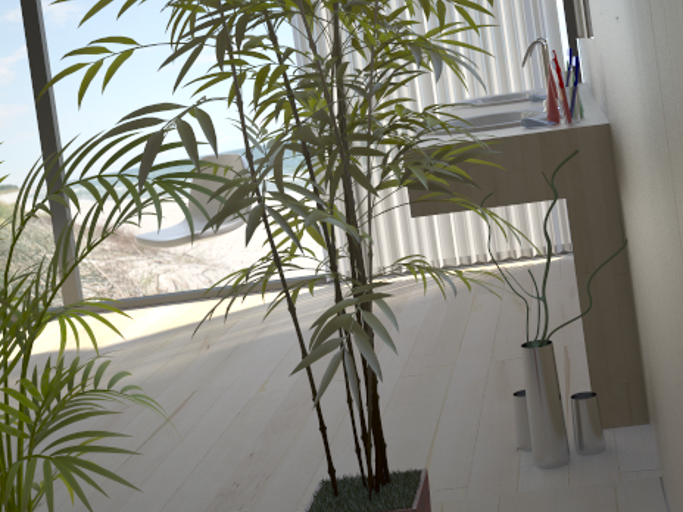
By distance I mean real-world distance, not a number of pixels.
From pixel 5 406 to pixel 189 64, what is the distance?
2.27ft

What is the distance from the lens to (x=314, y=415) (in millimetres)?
3948

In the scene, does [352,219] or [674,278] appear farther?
[352,219]

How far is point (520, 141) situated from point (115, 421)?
1.70 meters

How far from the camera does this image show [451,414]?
147 inches

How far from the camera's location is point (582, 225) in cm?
328

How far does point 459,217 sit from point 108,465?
246cm

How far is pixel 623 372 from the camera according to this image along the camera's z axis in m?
3.33

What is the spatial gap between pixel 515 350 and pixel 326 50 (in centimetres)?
203

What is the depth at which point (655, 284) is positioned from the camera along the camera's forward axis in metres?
2.10

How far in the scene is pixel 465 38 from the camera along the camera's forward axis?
5706mm

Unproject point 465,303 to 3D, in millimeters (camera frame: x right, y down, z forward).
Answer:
(491, 187, 5180)

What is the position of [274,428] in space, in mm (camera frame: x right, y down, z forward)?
(-184, 486, 3879)

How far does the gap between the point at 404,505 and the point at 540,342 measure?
37.1 inches

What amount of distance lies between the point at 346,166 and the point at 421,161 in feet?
0.60

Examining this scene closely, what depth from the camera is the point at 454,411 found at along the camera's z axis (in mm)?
3751

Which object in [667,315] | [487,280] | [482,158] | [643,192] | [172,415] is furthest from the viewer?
[487,280]

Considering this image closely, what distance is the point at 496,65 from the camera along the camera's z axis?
5.73 m

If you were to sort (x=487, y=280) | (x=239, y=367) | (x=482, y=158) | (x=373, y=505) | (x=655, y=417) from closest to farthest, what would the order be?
(x=373, y=505), (x=655, y=417), (x=482, y=158), (x=239, y=367), (x=487, y=280)

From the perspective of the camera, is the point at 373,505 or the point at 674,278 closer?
the point at 674,278

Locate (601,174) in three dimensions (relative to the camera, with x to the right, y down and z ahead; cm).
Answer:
(65, -20, 325)

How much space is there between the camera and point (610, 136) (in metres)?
3.23

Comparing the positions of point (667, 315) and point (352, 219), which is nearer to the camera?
point (667, 315)
